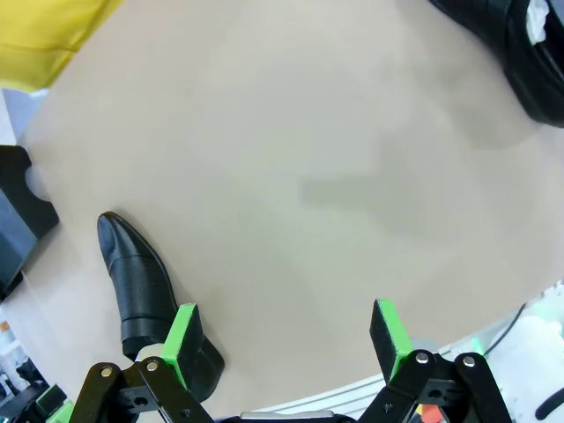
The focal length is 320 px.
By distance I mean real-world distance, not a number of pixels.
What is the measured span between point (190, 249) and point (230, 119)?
164 mm

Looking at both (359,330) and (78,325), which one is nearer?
(359,330)

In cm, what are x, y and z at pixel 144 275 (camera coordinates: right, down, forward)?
(-16.6, 7.0, 35.9)

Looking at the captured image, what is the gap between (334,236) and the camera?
1.101 feet

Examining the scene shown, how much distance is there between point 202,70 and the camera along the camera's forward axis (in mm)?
325

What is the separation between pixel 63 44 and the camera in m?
0.429

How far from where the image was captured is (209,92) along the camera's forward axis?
32.9 centimetres

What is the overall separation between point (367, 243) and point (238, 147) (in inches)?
6.73

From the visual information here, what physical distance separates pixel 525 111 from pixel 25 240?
0.680 meters

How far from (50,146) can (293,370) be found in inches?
19.45

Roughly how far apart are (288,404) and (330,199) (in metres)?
0.341

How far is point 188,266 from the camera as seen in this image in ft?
1.274

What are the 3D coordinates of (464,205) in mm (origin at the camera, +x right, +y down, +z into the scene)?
(190, -12, 295)

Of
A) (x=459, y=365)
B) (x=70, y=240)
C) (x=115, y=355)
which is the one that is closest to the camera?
(x=459, y=365)

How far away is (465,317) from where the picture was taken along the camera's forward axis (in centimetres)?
32.1

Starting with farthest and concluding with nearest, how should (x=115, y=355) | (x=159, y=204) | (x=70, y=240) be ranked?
(x=115, y=355) → (x=70, y=240) → (x=159, y=204)

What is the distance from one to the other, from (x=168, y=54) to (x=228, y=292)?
29.8cm

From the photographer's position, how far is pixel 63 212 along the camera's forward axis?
16.79 inches

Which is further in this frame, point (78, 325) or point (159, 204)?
point (78, 325)

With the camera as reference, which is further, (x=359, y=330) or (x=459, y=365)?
(x=359, y=330)

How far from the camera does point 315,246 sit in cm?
34.3

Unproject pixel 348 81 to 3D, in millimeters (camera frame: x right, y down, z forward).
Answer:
(67, -135, 294)

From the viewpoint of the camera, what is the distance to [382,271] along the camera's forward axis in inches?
13.08
